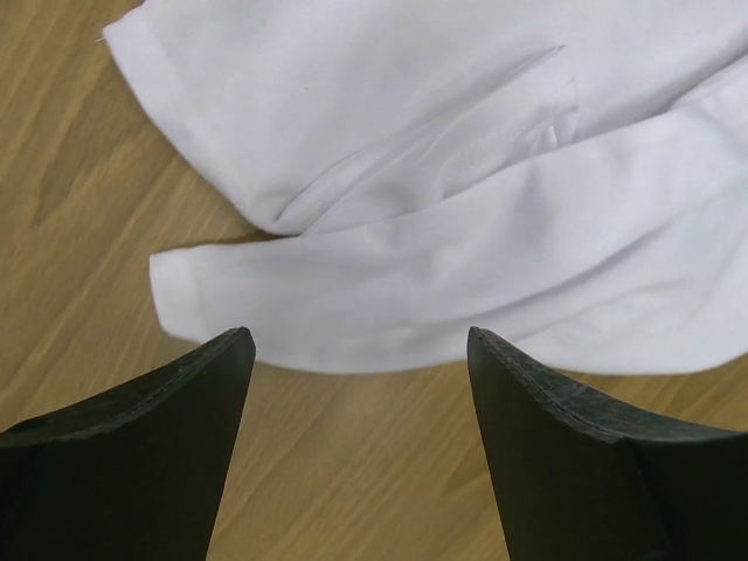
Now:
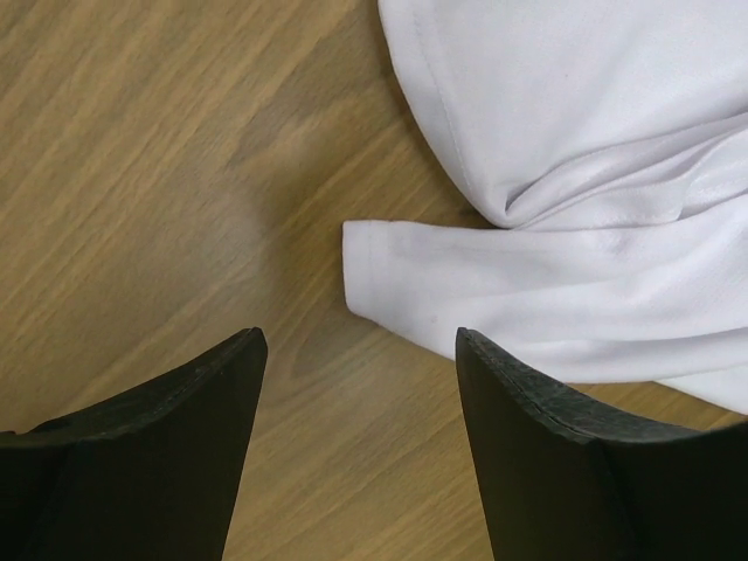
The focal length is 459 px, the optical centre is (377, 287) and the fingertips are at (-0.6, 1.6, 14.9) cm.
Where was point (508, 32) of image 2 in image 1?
[243, 60]
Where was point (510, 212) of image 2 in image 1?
[279, 220]
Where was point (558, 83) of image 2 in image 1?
[302, 96]
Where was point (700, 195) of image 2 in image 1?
[465, 174]
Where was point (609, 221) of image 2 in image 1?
[380, 212]
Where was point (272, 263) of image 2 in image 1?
[99, 303]
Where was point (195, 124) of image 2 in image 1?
out of view
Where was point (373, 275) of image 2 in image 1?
[187, 299]
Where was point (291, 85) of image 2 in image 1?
[71, 142]
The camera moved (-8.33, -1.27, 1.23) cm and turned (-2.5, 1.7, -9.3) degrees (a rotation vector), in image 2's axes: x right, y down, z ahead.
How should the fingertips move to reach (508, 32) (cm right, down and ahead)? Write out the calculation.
In image 1: (243, 60)
Lens distortion: small
With the camera's turn undone = (243, 60) rotated by (2.5, -1.7, 9.3) degrees = (266, 12)
Parallax in x = 266 - 508 = -242 px
Pixels from centre = 266 - 377 = -111 px
Depth = (focal length * move right - pixels from centre * move ahead) / parallax = (459 * (-8.33) - (-111) * 1.23) / (-242) = (-3823.47 - (-136.53)) / (-242) = -3686.94 / (-242) = 15.2 cm
Right of the camera ≈ 4.4 cm
Down from the camera ≈ -8.6 cm
Offset = (right, down, depth) - fingertips = (4.4, -8.6, 15.2) - (-0.6, 1.6, 14.9) = (5.0, -10.2, 0.3) cm
If I closed now, would that point be between the fingertips? no
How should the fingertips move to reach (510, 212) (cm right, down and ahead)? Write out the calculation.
In image 1: (279, 220)
Lens distortion: small
With the camera's turn undone = (279, 220) rotated by (2.5, -1.7, 9.3) degrees = (278, 183)
Parallax in x = 278 - 510 = -232 px
Pixels from centre = 278 - 377 = -99 px
Depth = (focal length * move right - pixels from centre * move ahead) / parallax = (459 * (-8.33) - (-99) * 1.23) / (-232) = (-3823.47 - (-121.77)) / (-232) = -3701.7 / (-232) = 16.0 cm
Right of the camera = (x - centre x) * depth / focal length = (510 - 377) * 16.0 / 459 = 4.6 cm
Down from the camera = (y - centre y) * depth / focal length = (212 - 287) * 16.0 / 459 = -2.6 cm
Offset = (right, down, depth) - fingertips = (4.6, -2.6, 16.0) - (-0.6, 1.6, 14.9) = (5.2, -4.2, 1.1) cm
If I closed now, would that point be between the fingertips? no
